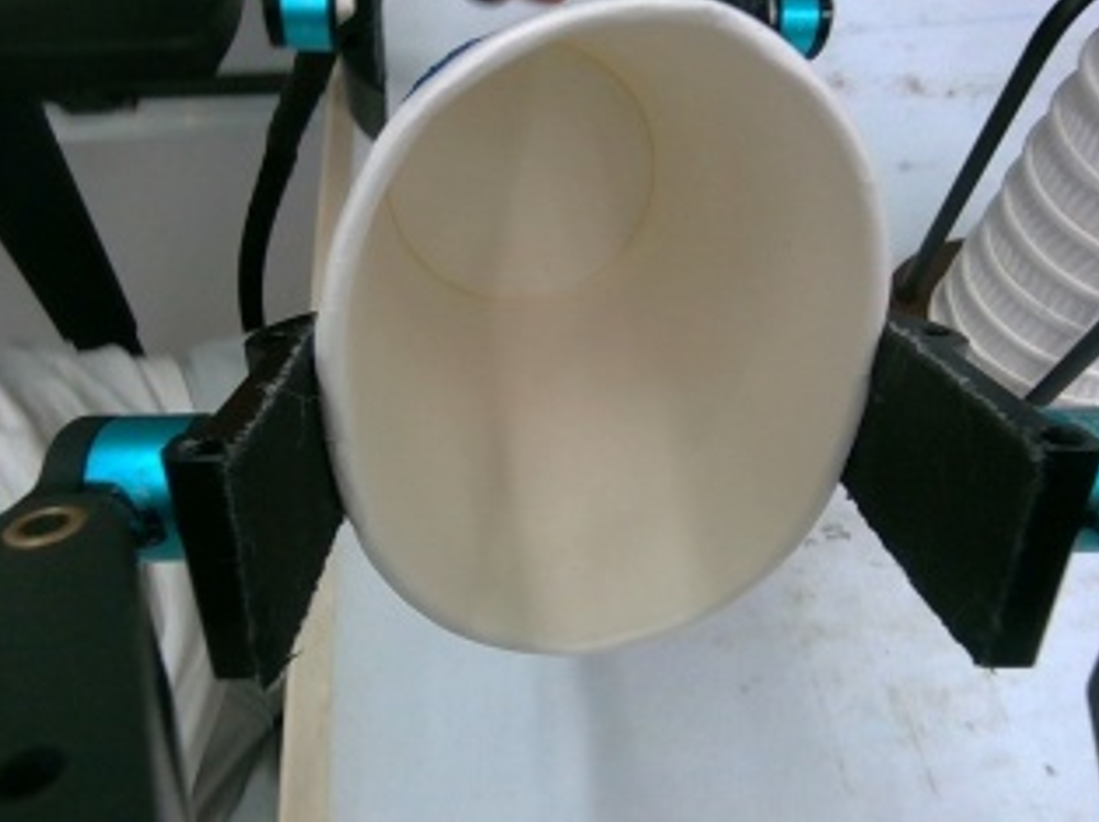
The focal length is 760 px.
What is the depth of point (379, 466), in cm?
9.9
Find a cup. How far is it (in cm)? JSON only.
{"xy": [589, 313], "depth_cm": 16.4}
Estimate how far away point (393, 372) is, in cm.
11.8
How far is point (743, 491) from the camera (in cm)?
11.8
